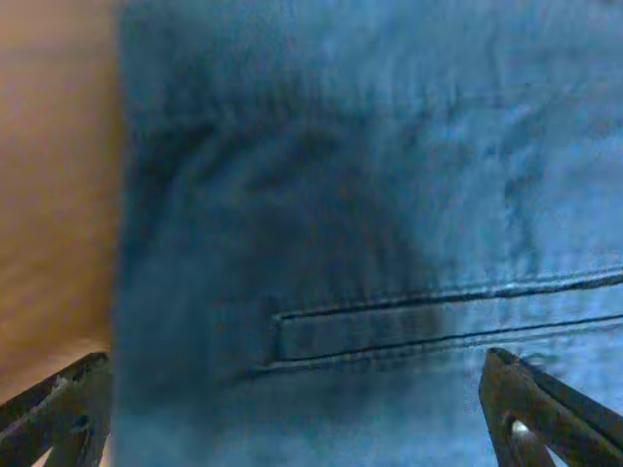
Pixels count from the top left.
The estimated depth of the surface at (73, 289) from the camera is 11 centimeters.
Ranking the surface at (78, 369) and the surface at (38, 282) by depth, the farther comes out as the surface at (38, 282).
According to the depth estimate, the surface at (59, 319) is 11 centimeters from the camera.
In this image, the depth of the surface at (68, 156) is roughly 11 centimeters.
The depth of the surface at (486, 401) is 9 centimeters.
